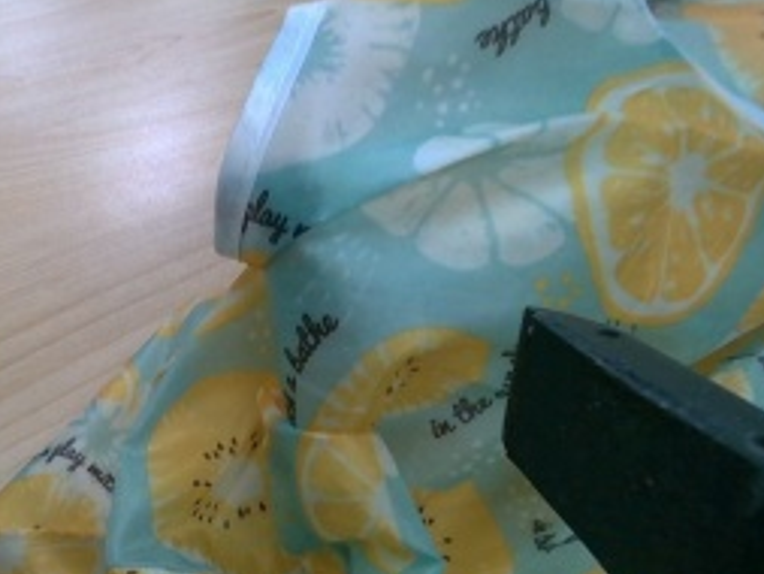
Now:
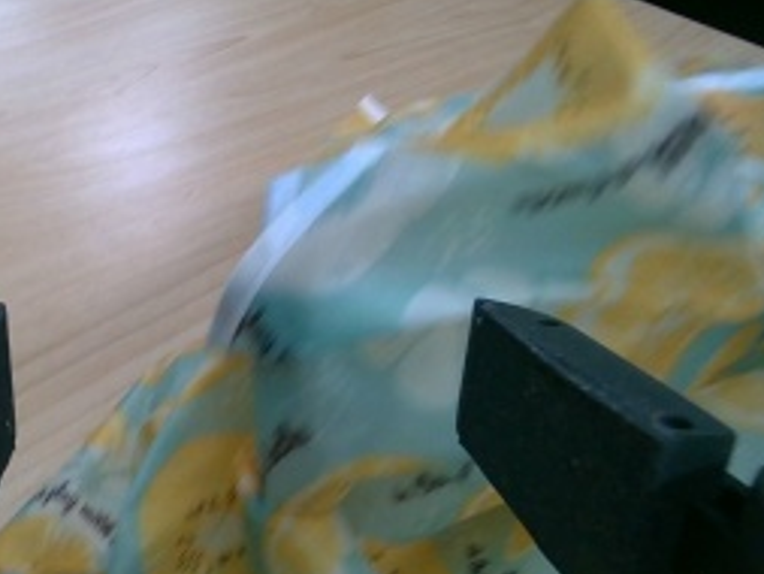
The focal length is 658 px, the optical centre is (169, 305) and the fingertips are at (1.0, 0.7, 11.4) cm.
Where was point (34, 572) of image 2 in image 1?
[35, 535]
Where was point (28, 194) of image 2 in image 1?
[44, 157]
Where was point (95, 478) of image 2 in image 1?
[105, 435]
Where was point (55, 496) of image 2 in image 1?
[61, 454]
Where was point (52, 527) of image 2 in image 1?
[57, 485]
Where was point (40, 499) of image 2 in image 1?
[44, 457]
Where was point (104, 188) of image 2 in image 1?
[123, 153]
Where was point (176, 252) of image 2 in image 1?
[198, 216]
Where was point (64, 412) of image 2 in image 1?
[74, 375]
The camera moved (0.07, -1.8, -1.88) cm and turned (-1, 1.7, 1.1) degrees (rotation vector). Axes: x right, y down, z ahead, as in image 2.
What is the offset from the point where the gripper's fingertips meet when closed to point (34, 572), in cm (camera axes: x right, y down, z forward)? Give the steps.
Same point in image 1: (35, 535)
Lens distortion: small
Without the rotation = (35, 535) rotated by (1, -1.7, -1.1) degrees = (20, 526)
Parallax in y = 526 - 572 = -46 px
Pixels from centre = 526 - 305 = 221 px
Depth = (focal length · move down - pixels from centre · move ahead) / parallax = (658 · (-1.8) - 221 · (-1.88)) / (-46) = (-1184.4 - (-415.48)) / (-46) = -768.92 / (-46) = 16.7 cm
Right of the camera = (x - centre x) · depth / focal length = (34 - 169) · 16.7 / 658 = -3.4 cm
Down from the camera = (y - centre y) · depth / focal length = (572 - 305) · 16.7 / 658 = 6.8 cm
From the fingertips = (right, down, depth) - fingertips = (-3.4, 6.8, 16.7) - (1.0, 0.7, 11.4) = (-4.4, 6.1, 5.3) cm
If I closed now, would that point be between the fingertips? no
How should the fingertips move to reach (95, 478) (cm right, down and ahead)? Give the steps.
Same point in image 1: (105, 435)
Lens distortion: small
Without the rotation = (105, 435) rotated by (1, -1.7, -1.1) degrees = (88, 425)
Parallax in y = 425 - 478 = -53 px
Pixels from centre = 425 - 305 = 120 px
Depth = (focal length · move down - pixels from centre · move ahead) / parallax = (658 · (-1.8) - 120 · (-1.88)) / (-53) = (-1184.4 - (-225.6)) / (-53) = -958.8 / (-53) = 18.1 cm
Right of the camera = (x - centre x) · depth / focal length = (95 - 169) · 18.1 / 658 = -2.0 cm
Down from the camera = (y - centre y) · depth / focal length = (478 - 305) · 18.1 / 658 = 4.8 cm
From the fingertips = (right, down, depth) - fingertips = (-2.0, 4.8, 18.1) - (1.0, 0.7, 11.4) = (-3.0, 4.1, 6.7) cm
If I closed now, would that point be between the fingertips? no
